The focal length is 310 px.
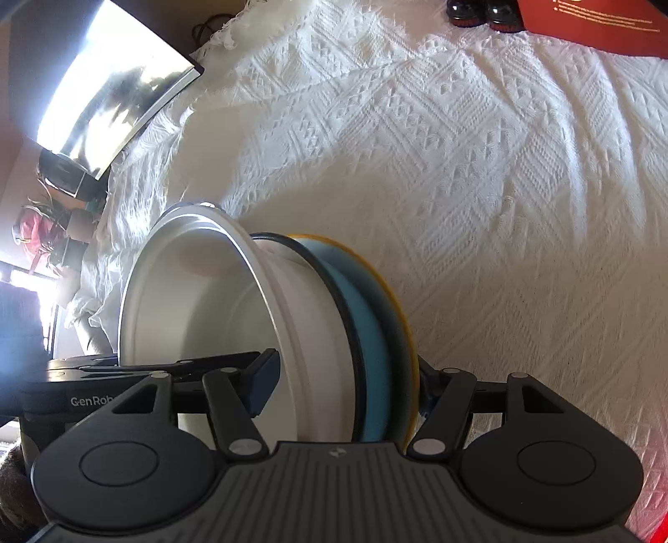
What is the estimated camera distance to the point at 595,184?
0.436 feet

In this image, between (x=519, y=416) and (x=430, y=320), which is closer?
(x=519, y=416)

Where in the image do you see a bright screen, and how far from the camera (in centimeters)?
(105, 92), 36.4 centimeters

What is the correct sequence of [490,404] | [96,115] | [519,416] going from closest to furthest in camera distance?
[519,416]
[490,404]
[96,115]

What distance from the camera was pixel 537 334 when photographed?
0.466 feet

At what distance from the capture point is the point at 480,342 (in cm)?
16.0

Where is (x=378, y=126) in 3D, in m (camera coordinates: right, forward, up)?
(0.034, 0.236, 0.129)

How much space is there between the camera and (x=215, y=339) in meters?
0.156

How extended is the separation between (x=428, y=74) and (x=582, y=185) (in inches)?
6.28

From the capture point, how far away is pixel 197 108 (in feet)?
1.164

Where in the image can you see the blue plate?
[368,334]

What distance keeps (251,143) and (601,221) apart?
35.4 cm

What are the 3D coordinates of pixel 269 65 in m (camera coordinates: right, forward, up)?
(-0.084, 0.315, 0.269)

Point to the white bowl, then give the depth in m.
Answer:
(188,301), 0.147 m

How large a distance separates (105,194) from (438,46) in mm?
1067

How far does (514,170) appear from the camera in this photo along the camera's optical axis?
166 millimetres

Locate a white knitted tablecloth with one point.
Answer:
(459,167)

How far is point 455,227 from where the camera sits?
183 mm

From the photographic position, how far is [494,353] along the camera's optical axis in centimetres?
15.4

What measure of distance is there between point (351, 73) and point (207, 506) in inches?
13.22

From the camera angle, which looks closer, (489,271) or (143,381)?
(143,381)
